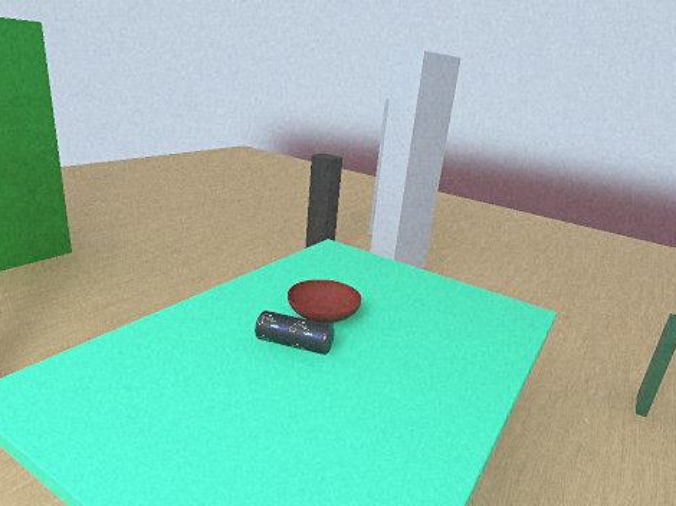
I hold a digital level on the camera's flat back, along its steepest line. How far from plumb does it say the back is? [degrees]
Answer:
22
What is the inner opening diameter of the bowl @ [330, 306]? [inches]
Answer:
6
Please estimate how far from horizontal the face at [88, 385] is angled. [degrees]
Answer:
0
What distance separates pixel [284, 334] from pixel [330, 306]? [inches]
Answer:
7
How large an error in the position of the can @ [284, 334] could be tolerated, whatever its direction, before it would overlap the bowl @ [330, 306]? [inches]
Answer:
1
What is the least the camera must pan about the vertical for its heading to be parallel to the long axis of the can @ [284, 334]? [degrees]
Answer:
76
